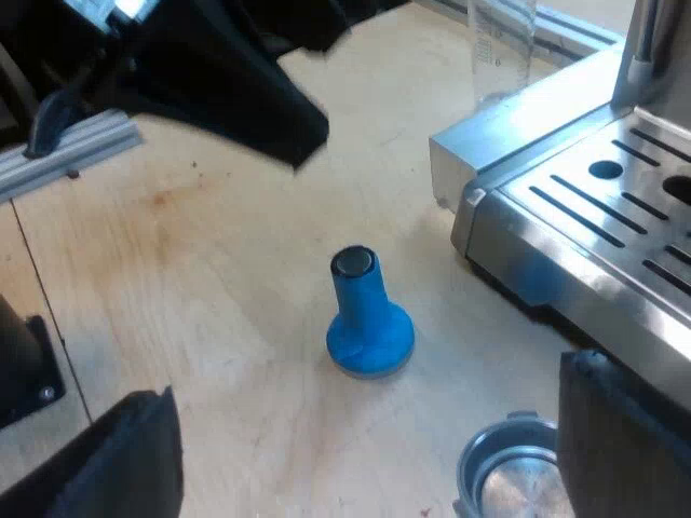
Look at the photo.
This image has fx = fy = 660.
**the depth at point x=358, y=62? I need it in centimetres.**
Point x=358, y=62 has a depth from the camera of 63.1 centimetres.

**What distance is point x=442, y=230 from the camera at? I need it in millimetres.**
Point x=442, y=230 has a depth from the camera of 445 millimetres.

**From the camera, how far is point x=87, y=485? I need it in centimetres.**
From the lens, point x=87, y=485 is about 7.5 centimetres away.

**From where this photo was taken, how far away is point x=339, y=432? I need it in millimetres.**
From the lens, point x=339, y=432 is about 347 millimetres away.

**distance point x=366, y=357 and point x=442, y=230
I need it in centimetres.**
distance from point x=366, y=357 to point x=442, y=230 is roughly 12.6 centimetres

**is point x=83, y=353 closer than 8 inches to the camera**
Nope.

